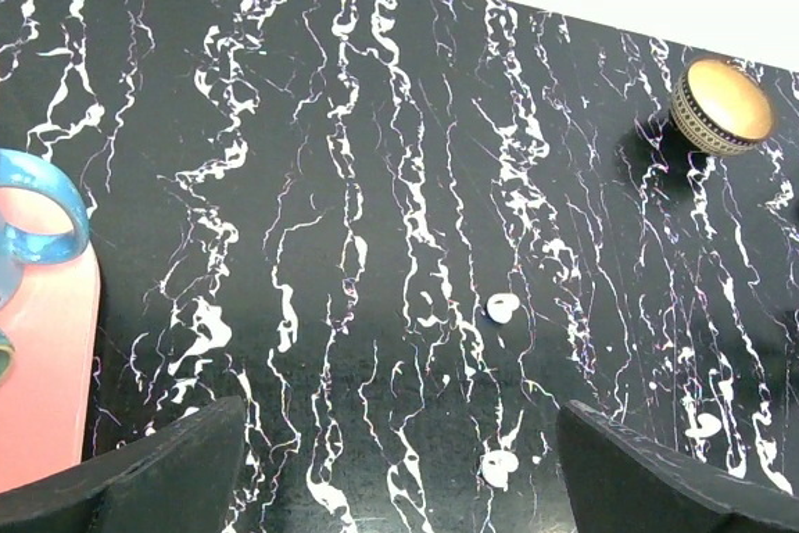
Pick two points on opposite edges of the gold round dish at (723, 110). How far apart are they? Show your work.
Physical size: about 10.3 cm
Edge pixels: (683, 72), (756, 145)
Size in pixels = sqrt((756 - 683)^2 + (145 - 72)^2) = 103 px
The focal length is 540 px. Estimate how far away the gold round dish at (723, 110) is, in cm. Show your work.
Distance from the camera = focal length * physical size / size in pixels = 540 * 10.3 / 103 = 54.0 cm
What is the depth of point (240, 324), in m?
0.380
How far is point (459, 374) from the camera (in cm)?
41.4
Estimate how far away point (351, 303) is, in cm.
41.0
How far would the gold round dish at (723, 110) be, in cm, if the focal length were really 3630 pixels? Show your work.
Distance from the camera = focal length * physical size / size in pixels = 3630 * 10.3 / 103 = 363.0 cm
